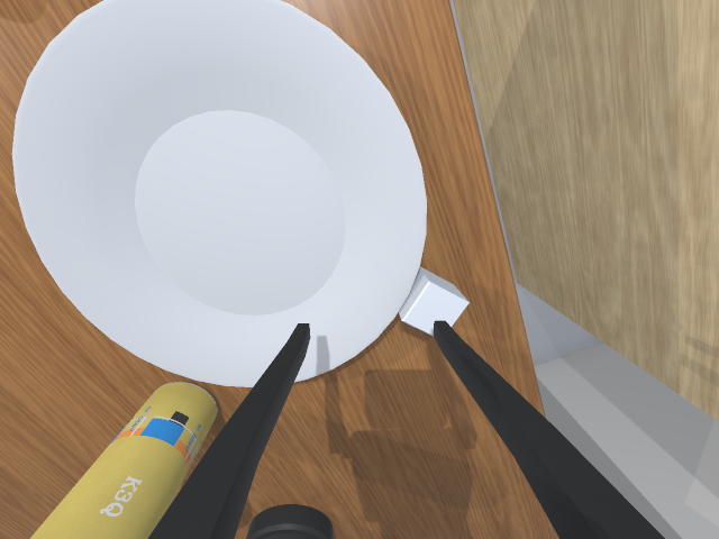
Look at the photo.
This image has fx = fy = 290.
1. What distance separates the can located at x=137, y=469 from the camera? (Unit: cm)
about 16.6 cm
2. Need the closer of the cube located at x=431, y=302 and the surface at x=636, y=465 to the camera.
the cube located at x=431, y=302
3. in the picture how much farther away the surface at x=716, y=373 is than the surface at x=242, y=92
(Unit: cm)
about 30.4 cm
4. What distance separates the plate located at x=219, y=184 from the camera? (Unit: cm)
about 17.9 cm
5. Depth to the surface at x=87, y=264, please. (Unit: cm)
about 18.1 cm
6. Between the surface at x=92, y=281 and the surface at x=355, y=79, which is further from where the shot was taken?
the surface at x=92, y=281
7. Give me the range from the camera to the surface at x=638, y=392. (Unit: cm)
about 96.6 cm
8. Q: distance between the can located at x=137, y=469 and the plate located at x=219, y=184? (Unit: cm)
about 17.6 cm
